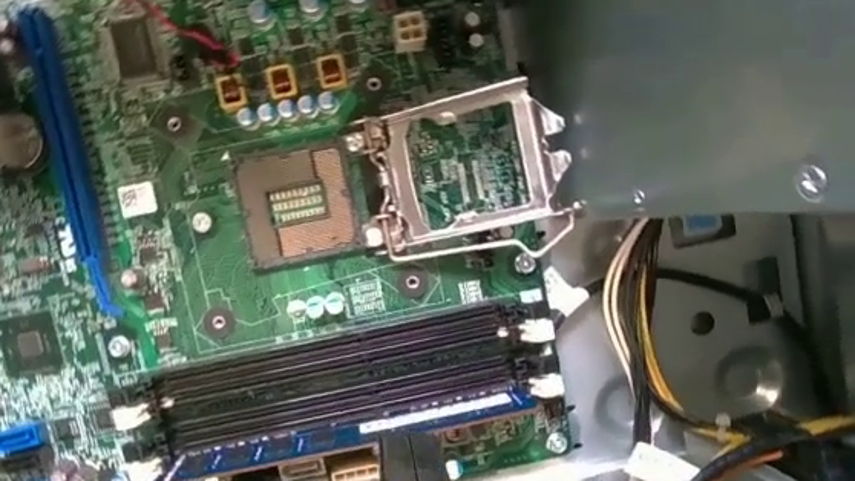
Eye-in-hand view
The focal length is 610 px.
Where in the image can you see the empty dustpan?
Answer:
No empty dustpan visible.
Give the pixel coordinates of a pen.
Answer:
Not in the image.
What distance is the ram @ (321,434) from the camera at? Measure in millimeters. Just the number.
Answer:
219
